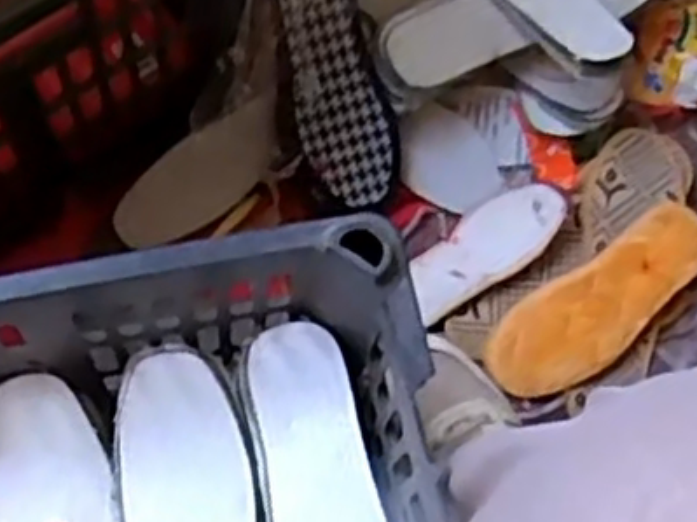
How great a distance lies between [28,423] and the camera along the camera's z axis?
0.544m

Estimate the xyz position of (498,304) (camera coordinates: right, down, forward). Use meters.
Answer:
(0.105, 0.032, 0.764)

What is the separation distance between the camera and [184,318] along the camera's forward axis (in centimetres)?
53.7

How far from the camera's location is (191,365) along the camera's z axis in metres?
0.551

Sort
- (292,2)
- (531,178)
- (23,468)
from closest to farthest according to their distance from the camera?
(23,468) → (292,2) → (531,178)

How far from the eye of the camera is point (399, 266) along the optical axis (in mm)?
478

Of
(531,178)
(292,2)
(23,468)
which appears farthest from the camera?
(531,178)

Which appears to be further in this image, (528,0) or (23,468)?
(528,0)

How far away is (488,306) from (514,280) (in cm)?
2.7

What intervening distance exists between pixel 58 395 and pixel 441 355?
0.869ft

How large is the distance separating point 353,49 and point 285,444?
0.308m

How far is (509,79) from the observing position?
798 mm

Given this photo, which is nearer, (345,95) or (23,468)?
(23,468)

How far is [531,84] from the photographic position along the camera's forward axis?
2.587 ft

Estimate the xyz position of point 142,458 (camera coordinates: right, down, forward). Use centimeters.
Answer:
(-10.9, 10.4, 53.5)

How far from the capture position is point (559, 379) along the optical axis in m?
0.735

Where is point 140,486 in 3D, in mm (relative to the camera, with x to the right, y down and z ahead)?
(-110, 119, 533)

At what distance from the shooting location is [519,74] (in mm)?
790

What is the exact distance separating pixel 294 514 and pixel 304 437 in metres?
0.040

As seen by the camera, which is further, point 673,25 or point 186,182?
point 673,25

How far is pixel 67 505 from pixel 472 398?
0.912 feet

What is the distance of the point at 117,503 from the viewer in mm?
539

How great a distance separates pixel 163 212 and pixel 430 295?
20.0cm
